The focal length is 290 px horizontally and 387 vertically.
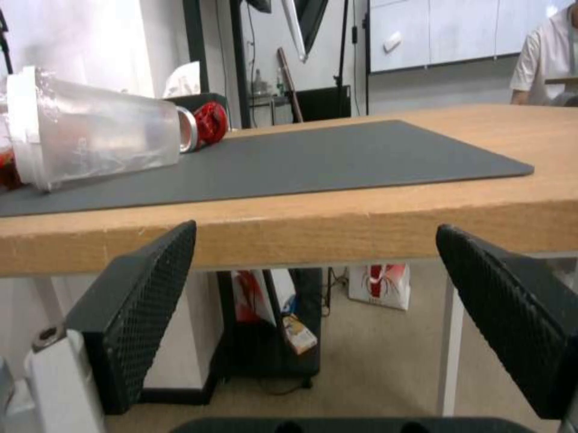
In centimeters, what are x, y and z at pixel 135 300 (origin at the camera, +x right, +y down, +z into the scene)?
(-3.9, 1.5, 7.5)

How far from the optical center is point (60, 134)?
26.1cm

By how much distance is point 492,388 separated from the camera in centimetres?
99.3

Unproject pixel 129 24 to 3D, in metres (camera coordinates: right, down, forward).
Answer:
(-0.430, -0.398, 0.782)

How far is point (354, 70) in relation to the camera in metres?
2.629

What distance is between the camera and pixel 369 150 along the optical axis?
0.874ft

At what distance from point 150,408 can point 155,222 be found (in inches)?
44.74

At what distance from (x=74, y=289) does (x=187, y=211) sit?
3.661ft

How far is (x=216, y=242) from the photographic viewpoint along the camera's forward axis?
154 millimetres

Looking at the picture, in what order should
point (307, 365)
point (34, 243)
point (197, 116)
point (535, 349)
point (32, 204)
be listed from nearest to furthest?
point (535, 349), point (34, 243), point (32, 204), point (197, 116), point (307, 365)

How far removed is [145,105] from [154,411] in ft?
3.359

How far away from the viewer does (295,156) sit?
0.291 metres

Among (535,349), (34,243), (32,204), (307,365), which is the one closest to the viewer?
(535,349)

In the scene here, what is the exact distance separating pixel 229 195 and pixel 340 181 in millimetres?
71

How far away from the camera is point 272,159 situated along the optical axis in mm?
294

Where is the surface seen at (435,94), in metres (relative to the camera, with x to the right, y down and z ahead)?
(1.340, -0.874, 2.661)

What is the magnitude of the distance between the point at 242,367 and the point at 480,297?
1.089m

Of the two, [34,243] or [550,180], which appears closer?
[550,180]

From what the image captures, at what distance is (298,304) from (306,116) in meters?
1.746

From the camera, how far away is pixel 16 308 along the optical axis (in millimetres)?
1087

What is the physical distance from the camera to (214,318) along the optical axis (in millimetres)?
1179

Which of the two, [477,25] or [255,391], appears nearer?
[255,391]

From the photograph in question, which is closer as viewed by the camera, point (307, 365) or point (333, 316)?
point (307, 365)
